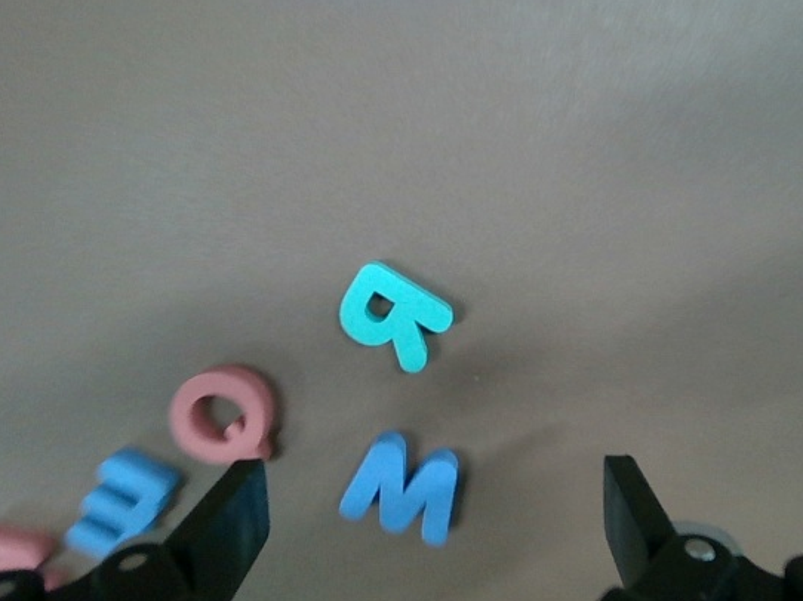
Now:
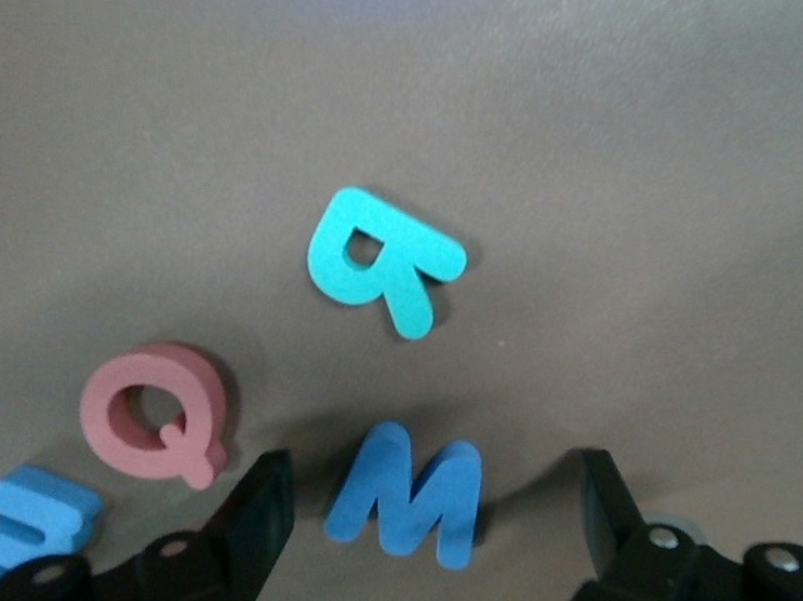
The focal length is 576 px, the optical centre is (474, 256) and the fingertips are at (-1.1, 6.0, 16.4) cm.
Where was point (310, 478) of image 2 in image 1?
[331, 469]
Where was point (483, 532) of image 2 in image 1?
[458, 517]
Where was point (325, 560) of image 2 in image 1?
[338, 533]
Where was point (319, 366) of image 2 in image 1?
[344, 386]
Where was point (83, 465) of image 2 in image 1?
[169, 449]
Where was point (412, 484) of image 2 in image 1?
[406, 478]
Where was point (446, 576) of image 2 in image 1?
[428, 550]
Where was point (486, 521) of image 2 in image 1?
[461, 509]
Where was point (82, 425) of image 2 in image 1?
[169, 423]
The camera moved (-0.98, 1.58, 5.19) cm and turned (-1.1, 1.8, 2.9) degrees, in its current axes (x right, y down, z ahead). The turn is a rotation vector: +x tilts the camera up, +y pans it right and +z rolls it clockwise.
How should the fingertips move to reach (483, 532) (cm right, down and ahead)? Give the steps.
Same point in image 1: (458, 517)
Lens distortion: small
Without the rotation = (458, 517) rotated by (1.1, -1.8, -2.9) degrees = (453, 505)
Disparity in x = 453 - 483 = -30 px
Pixels from centre = 453 - 474 = -21 px
Depth = (focal length × move right - pixels from centre × move ahead) / disparity = (576 × (-0.98) - (-21) × 5.19) / (-30) = (-564.48 - (-108.99)) / (-30) = -455.49 / (-30) = 15.2 cm
Right of the camera = (x - centre x) × depth / focal length = (483 - 474) × 15.2 / 576 = 0.2 cm
Down from the camera = (y - centre y) × depth / focal length = (532 - 256) × 15.2 / 576 = 7.3 cm
From the fingertips = (right, down, depth) - fingertips = (0.2, 7.3, 15.2) - (-1.1, 6.0, 16.4) = (1.3, 1.3, -1.2) cm
Between the fingers? maybe
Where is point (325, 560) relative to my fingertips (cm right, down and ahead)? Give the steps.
Same point in image 1: (338, 533)
Lens distortion: small
Without the rotation = (338, 533) rotated by (1.1, -1.8, -2.9) degrees = (334, 528)
Disparity in y = 528 - 560 = -32 px
Pixels from centre = 528 - 256 = 272 px
Depth = (focal length × move down - pixels from centre × move ahead) / disparity = (576 × 1.58 - 272 × 5.19) / (-32) = (910.08 - 1411.68) / (-32) = -501.6 / (-32) = 15.7 cm
Right of the camera = (x - centre x) × depth / focal length = (325 - 474) × 15.7 / 576 = -4.1 cm
Down from the camera = (y - centre y) × depth / focal length = (560 - 256) × 15.7 / 576 = 8.3 cm
From the fingertips = (right, down, depth) - fingertips = (-4.1, 8.3, 15.7) - (-1.1, 6.0, 16.4) = (-3.0, 2.3, -0.7) cm
Between the fingers? no
